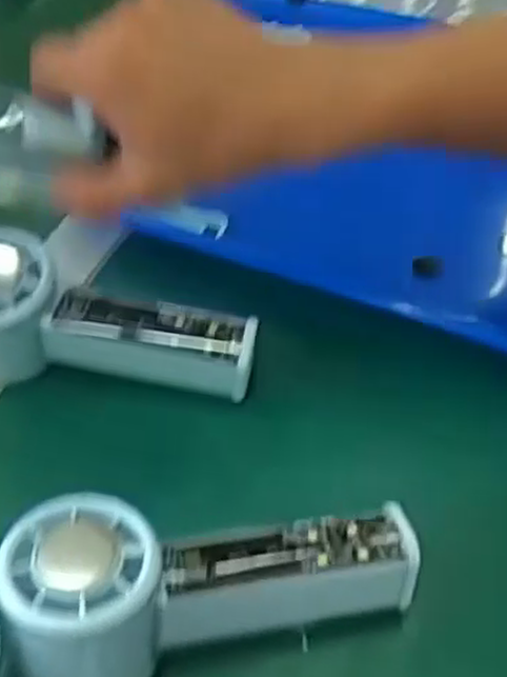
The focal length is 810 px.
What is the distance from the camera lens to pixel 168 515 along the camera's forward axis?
0.407 metres

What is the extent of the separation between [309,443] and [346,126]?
6.32 inches

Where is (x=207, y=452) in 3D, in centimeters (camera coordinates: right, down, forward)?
(-2.4, 5.6, 40.5)

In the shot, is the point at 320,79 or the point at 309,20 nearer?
the point at 320,79

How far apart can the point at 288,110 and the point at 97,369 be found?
16.1 centimetres

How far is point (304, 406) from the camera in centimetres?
39.9

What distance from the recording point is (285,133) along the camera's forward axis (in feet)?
1.019

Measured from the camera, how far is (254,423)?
40.1 cm

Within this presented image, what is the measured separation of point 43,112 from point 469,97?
0.551 feet

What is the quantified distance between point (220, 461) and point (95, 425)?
65mm

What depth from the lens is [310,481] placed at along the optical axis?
0.403 meters

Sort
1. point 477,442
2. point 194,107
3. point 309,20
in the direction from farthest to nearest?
point 309,20 → point 477,442 → point 194,107

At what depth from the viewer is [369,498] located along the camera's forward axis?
0.402m

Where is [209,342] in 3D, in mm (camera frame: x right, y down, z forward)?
(-21, 2, 374)

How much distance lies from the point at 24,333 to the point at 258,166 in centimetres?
13.9

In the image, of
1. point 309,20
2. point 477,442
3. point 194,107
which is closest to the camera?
point 194,107

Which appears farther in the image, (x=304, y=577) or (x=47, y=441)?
(x=47, y=441)

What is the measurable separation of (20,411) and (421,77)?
0.242m

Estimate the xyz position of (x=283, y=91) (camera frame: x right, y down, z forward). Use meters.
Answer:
(0.011, -0.093, 0.302)

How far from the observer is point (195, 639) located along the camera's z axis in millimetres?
310

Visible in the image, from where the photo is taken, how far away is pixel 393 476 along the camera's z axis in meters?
0.400

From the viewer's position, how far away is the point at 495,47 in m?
0.310

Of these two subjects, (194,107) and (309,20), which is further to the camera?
(309,20)
